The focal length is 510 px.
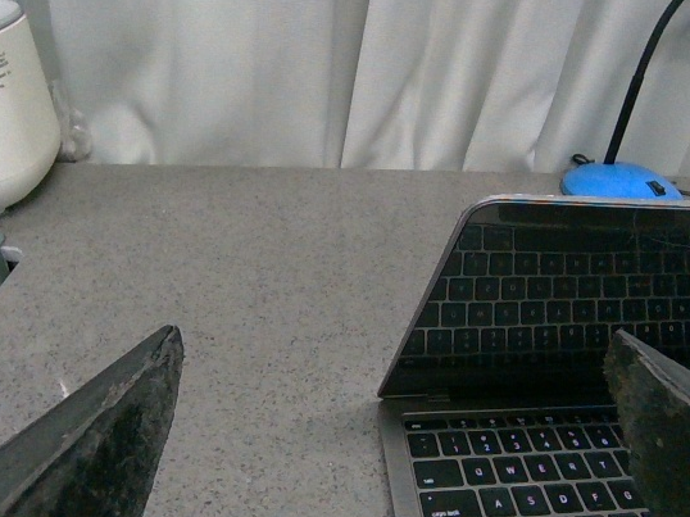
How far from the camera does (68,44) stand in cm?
54.8

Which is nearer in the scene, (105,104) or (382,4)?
(382,4)

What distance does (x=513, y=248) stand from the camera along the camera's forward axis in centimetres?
20.7

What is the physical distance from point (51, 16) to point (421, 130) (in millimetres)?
436

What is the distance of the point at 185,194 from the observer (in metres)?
0.569

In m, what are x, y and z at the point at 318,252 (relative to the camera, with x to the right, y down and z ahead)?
(-0.025, -0.006, 0.494)

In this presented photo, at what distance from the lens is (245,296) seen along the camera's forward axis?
0.430 meters

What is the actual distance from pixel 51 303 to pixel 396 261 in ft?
0.983

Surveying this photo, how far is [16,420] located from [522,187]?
1.871ft

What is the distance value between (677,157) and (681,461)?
75.2 cm

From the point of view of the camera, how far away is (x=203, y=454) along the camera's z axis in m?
0.308

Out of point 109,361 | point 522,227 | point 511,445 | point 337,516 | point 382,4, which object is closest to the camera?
point 522,227

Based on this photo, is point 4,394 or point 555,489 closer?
point 555,489

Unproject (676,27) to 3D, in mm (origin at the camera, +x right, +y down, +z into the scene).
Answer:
(382, -266, 580)

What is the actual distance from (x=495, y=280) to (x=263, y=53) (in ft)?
1.409

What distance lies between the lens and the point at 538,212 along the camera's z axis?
18.8cm

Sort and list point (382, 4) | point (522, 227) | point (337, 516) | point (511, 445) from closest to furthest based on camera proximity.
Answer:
point (522, 227), point (337, 516), point (511, 445), point (382, 4)

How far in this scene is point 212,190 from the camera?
0.579 meters

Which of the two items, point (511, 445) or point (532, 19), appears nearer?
point (511, 445)

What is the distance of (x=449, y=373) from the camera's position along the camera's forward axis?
309mm

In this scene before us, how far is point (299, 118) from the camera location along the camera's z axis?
605 millimetres

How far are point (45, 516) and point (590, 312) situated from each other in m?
0.258

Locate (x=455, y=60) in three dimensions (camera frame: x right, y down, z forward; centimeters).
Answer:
(13.3, -23.7, 60.8)
